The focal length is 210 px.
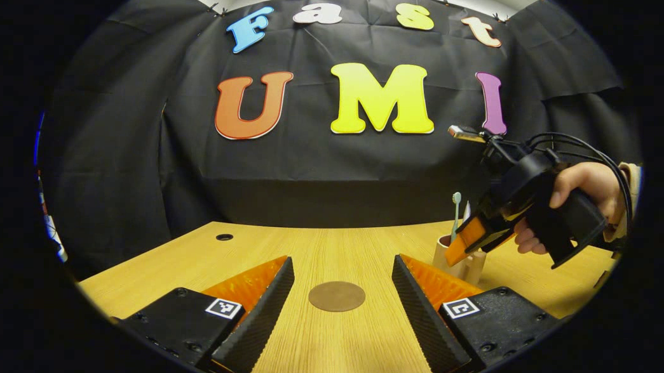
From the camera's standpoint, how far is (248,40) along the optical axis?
0.58 meters

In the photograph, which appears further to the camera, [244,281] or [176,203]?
[176,203]

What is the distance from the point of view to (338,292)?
31.6 cm

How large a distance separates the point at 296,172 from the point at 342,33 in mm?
660

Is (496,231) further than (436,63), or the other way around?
(436,63)

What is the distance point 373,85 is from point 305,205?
0.52m

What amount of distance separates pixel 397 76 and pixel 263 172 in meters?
0.61

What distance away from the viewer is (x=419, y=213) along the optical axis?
2.190 ft

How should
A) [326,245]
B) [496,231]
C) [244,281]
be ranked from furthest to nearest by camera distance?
[326,245] > [496,231] > [244,281]

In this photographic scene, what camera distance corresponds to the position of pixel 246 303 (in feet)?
0.28

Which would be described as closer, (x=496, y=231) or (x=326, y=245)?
(x=496, y=231)

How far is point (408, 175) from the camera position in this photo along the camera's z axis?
637 mm

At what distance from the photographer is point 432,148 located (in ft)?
2.07

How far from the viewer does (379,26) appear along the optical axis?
59.4 centimetres

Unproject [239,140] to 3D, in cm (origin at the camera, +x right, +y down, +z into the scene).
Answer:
(-31.6, -17.3, 62.7)

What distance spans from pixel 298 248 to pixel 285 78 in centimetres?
63.1

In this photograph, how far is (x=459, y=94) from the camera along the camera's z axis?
0.61m

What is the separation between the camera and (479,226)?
19.0 cm

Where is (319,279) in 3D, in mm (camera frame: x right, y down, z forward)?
(-28, 210, 366)

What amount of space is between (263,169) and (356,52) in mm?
590

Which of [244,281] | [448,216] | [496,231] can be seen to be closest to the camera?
[244,281]

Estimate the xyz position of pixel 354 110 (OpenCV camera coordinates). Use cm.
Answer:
(7.0, -28.2, 62.0)

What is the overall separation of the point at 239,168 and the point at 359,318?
603mm
